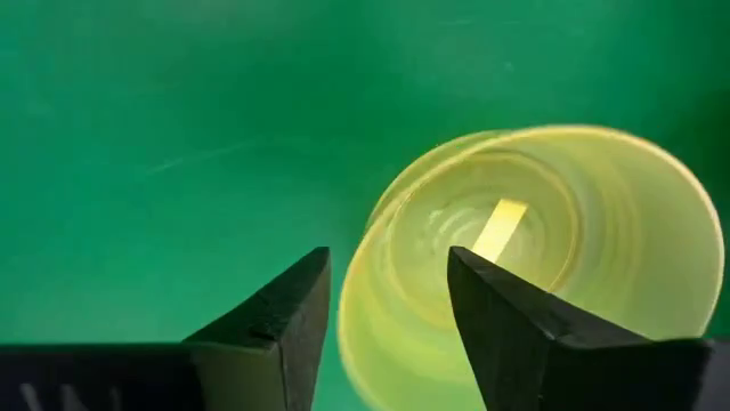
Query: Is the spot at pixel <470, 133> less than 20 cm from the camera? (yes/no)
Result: yes
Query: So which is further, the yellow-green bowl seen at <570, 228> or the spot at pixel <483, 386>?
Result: the yellow-green bowl seen at <570, 228>
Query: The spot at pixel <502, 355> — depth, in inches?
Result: roughly 3.0 in
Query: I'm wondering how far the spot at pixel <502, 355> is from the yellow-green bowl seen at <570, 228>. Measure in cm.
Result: roughly 8.9 cm
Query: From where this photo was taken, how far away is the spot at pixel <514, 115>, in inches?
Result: roughly 5.5 in
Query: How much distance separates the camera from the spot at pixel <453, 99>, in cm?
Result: roughly 13.9 cm
